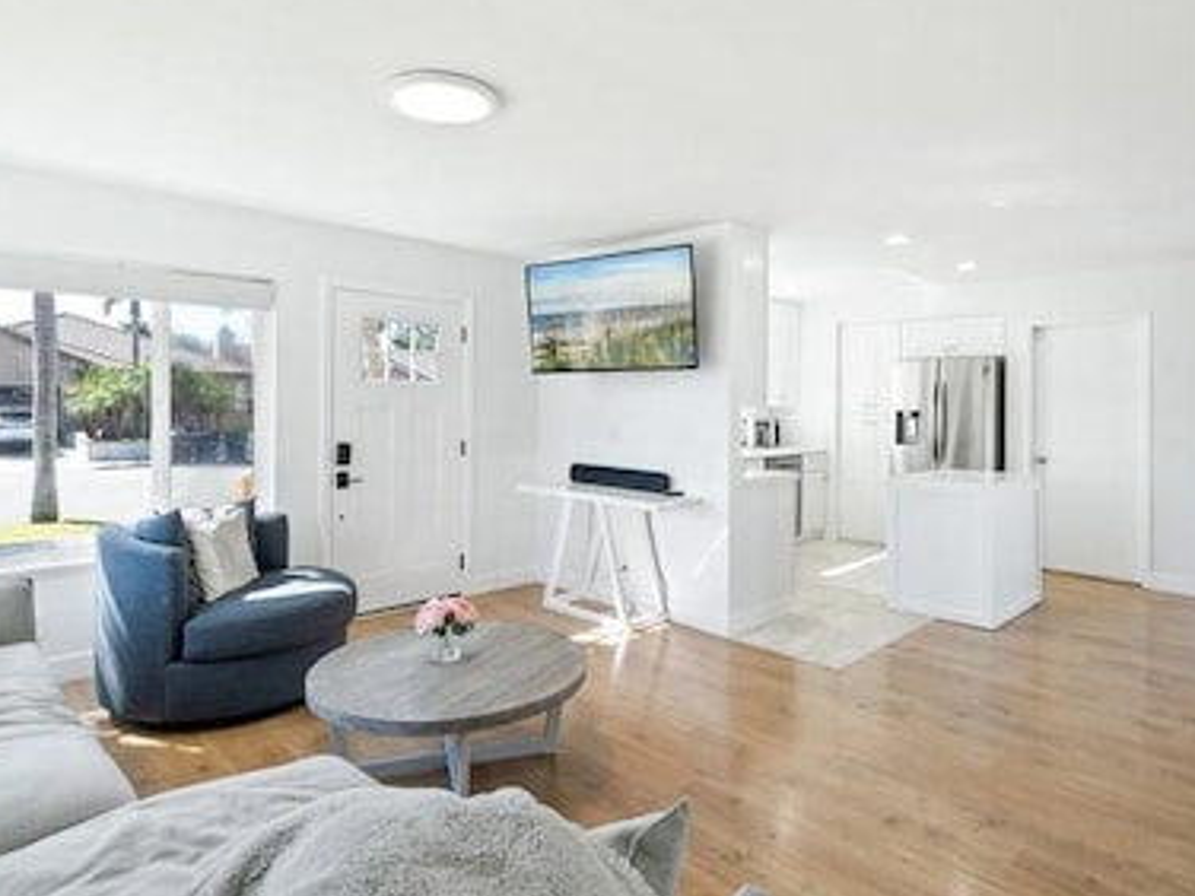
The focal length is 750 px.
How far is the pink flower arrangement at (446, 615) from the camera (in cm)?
266.6
